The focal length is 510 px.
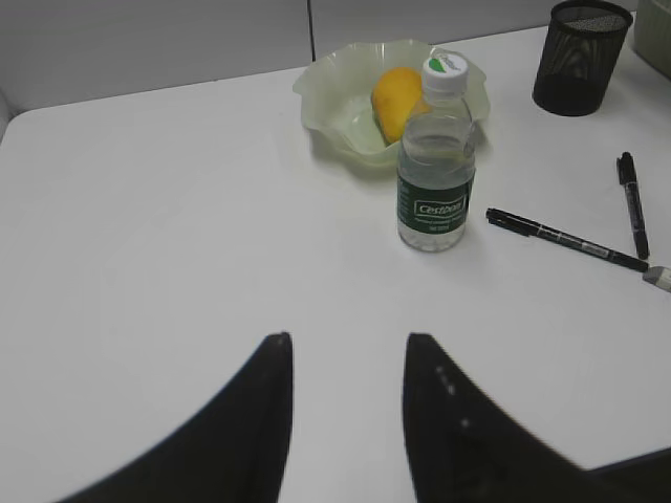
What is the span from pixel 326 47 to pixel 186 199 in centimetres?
30.5

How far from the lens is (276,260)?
46.6 centimetres

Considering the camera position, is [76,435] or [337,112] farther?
[337,112]

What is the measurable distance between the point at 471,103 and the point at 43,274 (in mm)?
451

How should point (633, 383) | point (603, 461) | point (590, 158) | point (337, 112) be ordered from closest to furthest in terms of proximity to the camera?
point (603, 461) → point (633, 383) → point (590, 158) → point (337, 112)

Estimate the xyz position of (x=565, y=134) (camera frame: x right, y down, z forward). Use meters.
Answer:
(0.250, -0.106, 0.565)

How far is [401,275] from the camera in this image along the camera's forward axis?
0.445 meters

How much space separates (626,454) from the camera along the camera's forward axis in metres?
0.335

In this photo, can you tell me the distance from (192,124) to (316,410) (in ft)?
1.303

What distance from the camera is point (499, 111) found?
60.3 cm

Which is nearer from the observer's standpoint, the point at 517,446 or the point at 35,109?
the point at 517,446

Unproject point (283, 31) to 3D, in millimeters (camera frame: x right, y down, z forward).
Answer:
(-67, -258, 666)

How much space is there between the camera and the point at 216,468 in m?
0.068

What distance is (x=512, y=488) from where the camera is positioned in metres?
0.063

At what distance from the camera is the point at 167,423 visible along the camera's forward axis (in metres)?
0.367

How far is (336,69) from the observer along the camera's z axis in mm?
614

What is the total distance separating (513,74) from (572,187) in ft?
0.703

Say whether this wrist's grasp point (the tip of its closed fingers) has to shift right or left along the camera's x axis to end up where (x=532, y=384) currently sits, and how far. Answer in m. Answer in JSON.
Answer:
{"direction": "right", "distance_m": 0.138}

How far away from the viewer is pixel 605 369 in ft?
1.233

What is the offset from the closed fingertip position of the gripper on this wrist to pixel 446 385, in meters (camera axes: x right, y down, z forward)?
(0.017, -0.005, -0.029)

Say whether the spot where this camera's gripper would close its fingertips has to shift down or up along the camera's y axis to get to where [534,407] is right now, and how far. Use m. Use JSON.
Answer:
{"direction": "down", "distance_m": 0.089}

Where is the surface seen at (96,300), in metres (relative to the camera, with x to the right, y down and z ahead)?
(-0.206, 0.058, 0.447)

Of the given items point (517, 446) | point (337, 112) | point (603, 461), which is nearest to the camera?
point (517, 446)

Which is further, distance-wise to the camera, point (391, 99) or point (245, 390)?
point (391, 99)

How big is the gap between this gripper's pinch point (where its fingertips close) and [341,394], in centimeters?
26.7

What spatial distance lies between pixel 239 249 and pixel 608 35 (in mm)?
422

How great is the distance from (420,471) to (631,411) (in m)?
0.324
